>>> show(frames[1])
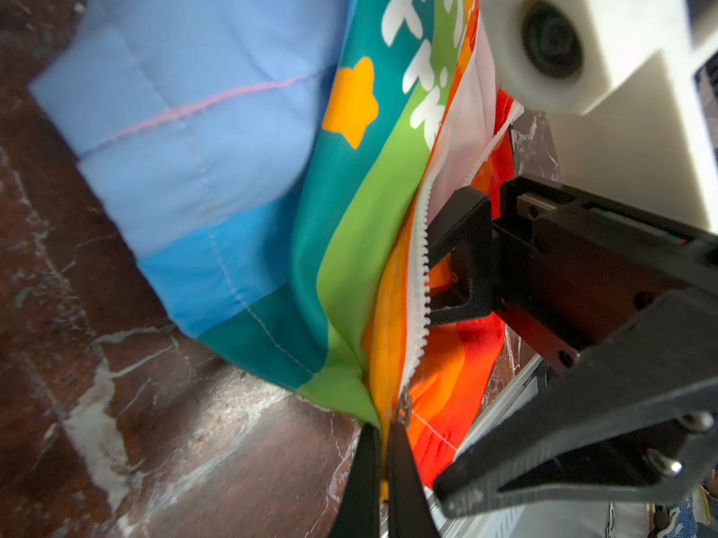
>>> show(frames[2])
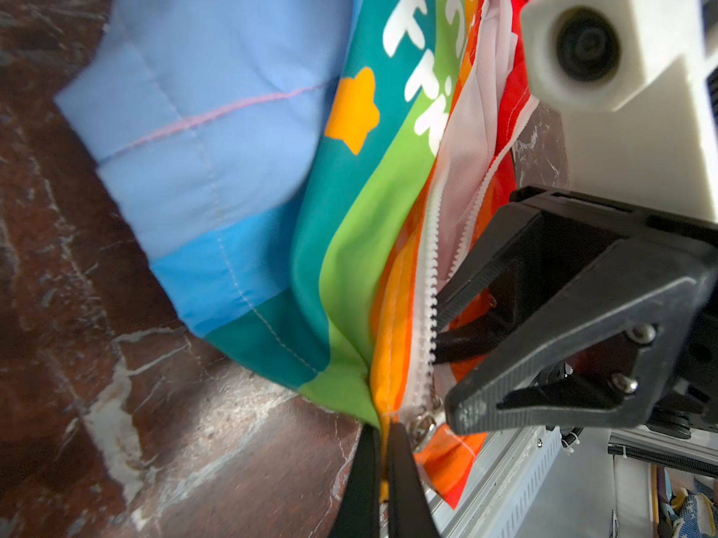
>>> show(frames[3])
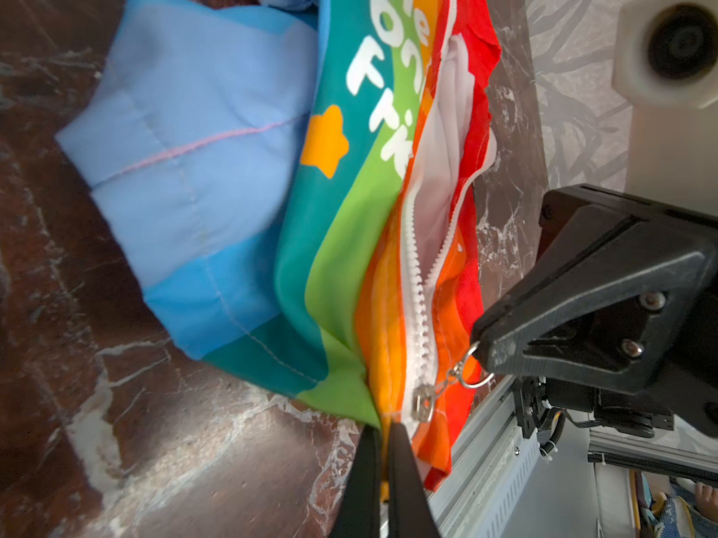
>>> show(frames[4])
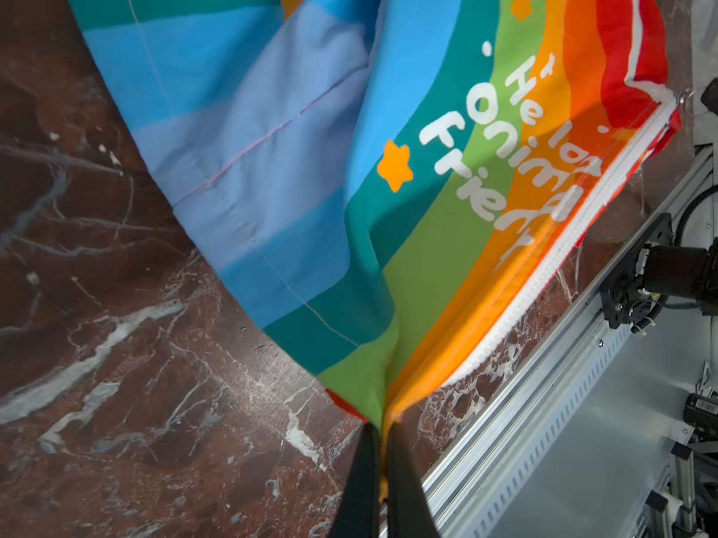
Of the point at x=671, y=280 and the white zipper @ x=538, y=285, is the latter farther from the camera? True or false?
False
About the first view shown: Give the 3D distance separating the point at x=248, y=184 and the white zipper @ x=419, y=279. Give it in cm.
6 cm
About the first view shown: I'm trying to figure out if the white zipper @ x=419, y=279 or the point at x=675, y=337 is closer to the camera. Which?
The point at x=675, y=337
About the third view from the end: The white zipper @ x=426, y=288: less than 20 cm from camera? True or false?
True
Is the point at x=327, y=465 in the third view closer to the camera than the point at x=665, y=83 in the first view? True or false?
False
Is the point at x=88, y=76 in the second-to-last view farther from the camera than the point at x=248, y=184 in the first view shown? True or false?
True
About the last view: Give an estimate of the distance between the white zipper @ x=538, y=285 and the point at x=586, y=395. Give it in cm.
35 cm
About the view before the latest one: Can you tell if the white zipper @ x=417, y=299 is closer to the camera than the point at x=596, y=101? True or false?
True
